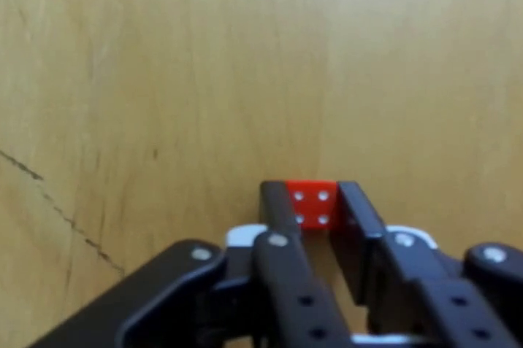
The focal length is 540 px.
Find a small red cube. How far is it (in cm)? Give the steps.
Position in the image: (313, 206)
Endpoints: (311, 180), (311, 229)
Size in pixels = 229 − 180 = 49 px
Physical size ≈ 1.5 cm
Distance = focal length × physical size ÷ size in pixels = 540 × 1.5 ÷ 49 = 16.5 cm
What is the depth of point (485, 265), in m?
0.117
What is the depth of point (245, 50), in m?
0.182
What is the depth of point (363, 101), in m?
0.181
